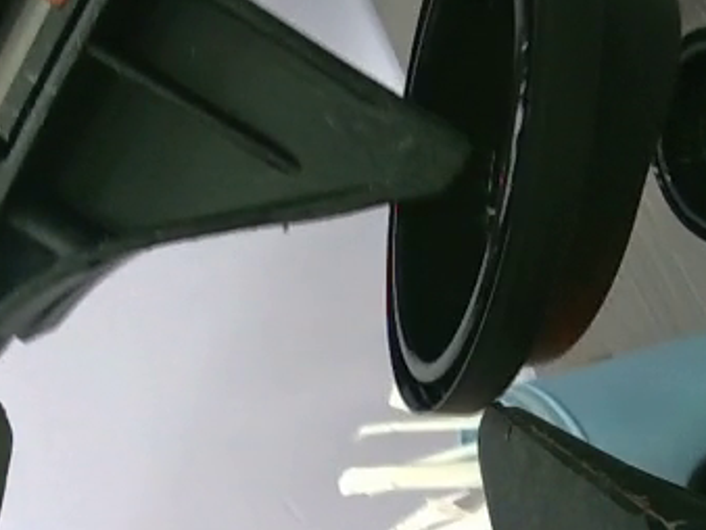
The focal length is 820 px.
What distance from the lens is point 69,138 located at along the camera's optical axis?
0.551 feet

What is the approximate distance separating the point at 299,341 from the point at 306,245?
0.090m

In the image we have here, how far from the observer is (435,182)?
17.4 cm

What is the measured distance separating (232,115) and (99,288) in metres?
0.527

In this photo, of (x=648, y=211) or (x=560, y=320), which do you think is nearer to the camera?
(x=560, y=320)

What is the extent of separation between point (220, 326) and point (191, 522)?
161 millimetres

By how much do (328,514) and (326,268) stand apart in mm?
211

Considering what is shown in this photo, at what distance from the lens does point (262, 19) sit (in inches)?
6.51

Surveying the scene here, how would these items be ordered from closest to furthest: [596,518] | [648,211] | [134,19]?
1. [596,518]
2. [134,19]
3. [648,211]

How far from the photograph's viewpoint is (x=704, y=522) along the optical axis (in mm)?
93

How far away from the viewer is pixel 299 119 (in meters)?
0.171

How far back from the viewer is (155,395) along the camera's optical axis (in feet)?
2.083

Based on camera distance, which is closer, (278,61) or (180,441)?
(278,61)

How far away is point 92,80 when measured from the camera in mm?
165

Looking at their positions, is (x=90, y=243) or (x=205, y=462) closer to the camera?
(x=90, y=243)

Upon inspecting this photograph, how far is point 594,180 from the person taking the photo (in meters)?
0.119

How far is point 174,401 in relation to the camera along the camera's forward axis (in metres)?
0.637

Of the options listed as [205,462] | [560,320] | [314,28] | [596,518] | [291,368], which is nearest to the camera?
[596,518]

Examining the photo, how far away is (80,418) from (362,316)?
0.814ft

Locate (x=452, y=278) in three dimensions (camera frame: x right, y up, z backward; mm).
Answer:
(20, -3, -175)

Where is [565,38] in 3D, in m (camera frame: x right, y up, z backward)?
(0.028, 0.030, -0.117)

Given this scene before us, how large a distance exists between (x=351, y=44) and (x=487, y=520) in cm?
52.9

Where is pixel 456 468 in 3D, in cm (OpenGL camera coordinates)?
(5.5, -11.0, -44.4)
